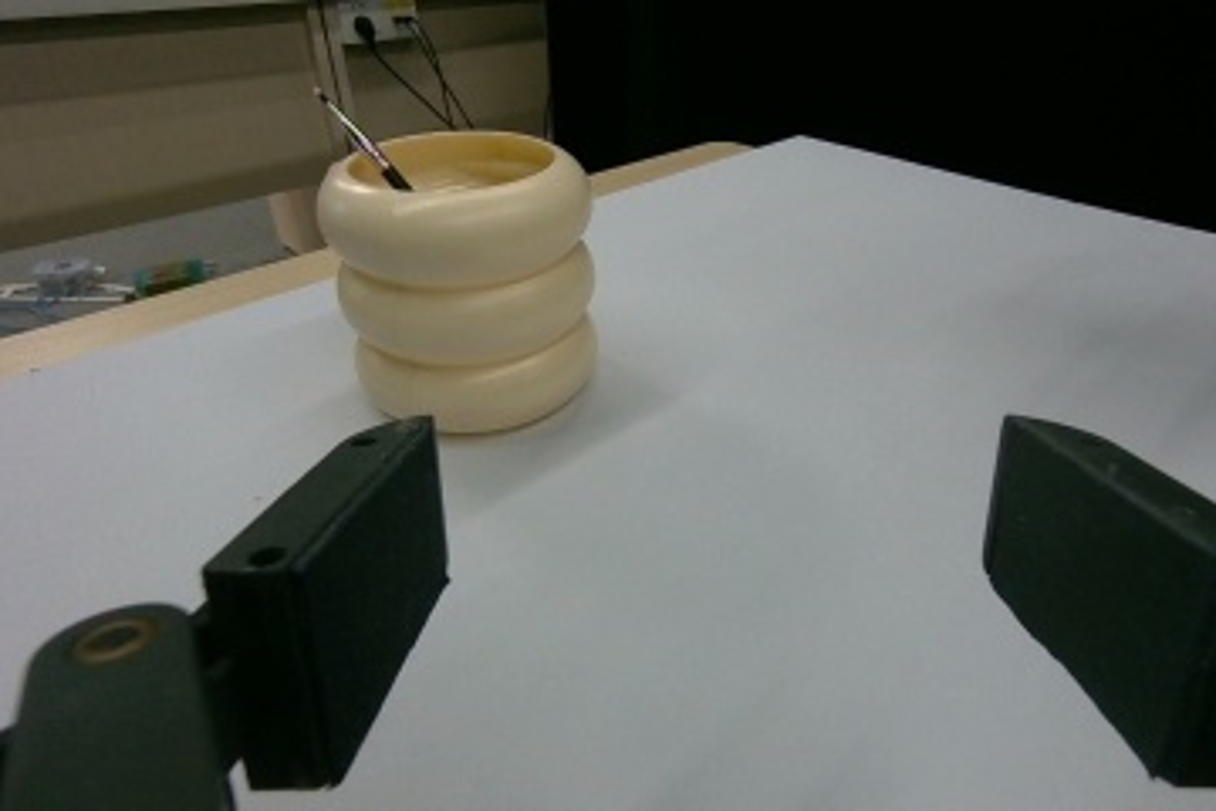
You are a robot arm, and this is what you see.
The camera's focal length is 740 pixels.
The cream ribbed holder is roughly 97 mm across.
